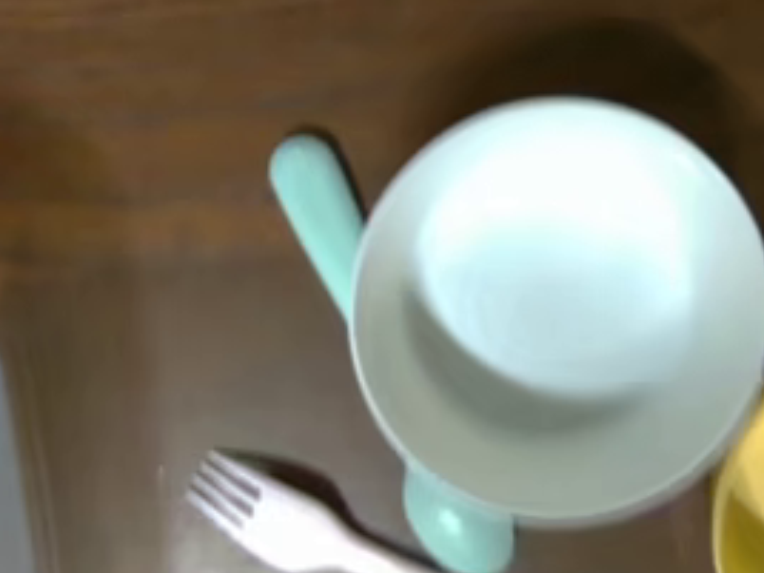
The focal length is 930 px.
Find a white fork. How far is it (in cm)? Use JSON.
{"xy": [275, 520], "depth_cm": 30.6}
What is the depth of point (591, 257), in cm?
30.3
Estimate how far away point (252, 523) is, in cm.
30.7
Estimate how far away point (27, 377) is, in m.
0.307
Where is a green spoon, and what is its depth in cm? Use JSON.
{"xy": [466, 531], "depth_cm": 31.0}
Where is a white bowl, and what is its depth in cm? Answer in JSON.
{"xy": [560, 332], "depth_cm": 30.7}
